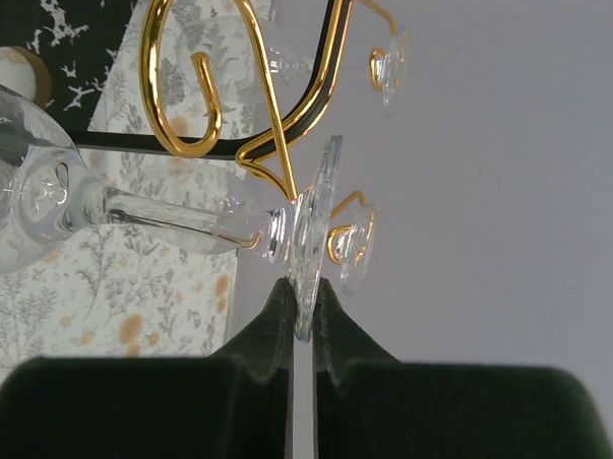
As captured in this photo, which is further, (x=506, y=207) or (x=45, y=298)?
(x=506, y=207)

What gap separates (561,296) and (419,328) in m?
0.21

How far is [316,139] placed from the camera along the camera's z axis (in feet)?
2.16

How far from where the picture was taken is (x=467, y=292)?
601mm

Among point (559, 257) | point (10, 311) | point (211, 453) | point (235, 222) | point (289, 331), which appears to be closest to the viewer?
point (211, 453)

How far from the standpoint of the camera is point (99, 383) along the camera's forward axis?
0.108ft

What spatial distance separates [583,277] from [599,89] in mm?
247

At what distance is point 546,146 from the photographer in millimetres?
535

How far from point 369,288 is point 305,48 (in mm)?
406

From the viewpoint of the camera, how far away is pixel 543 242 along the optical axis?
1.810 ft

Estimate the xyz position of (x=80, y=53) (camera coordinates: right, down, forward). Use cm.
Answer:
(-20.1, -15.7, 35.2)

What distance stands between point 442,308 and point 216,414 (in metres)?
0.64

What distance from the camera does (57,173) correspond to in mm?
126

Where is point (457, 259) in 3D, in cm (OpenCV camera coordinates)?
(22.9, 4.5, 60.0)

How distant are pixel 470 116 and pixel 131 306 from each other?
52.9 cm

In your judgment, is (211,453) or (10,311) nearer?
(211,453)

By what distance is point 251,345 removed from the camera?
3.13 inches

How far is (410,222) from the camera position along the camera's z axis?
2.034ft

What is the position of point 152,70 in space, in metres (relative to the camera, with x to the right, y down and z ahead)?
(-0.037, -0.038, 0.096)

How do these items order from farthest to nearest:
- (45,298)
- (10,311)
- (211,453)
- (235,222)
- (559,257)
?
(559,257)
(45,298)
(10,311)
(235,222)
(211,453)

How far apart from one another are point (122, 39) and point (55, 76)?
0.269 ft

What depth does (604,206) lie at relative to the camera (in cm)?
51.7

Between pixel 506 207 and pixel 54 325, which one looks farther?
pixel 506 207
